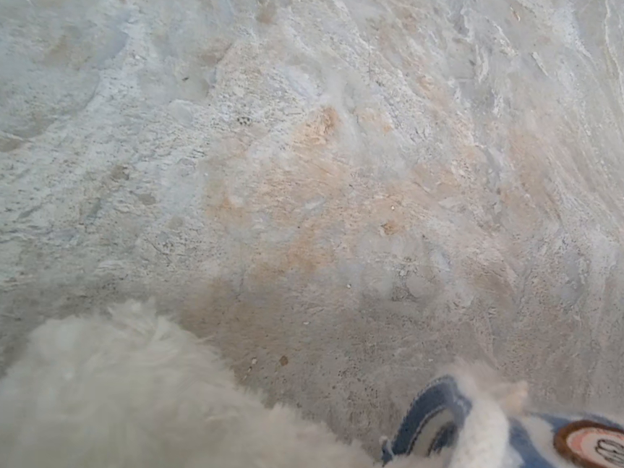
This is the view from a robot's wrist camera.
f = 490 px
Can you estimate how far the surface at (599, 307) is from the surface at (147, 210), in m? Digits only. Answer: 0.274
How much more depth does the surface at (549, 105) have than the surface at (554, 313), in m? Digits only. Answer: 0.078
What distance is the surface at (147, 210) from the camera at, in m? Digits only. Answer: 0.216
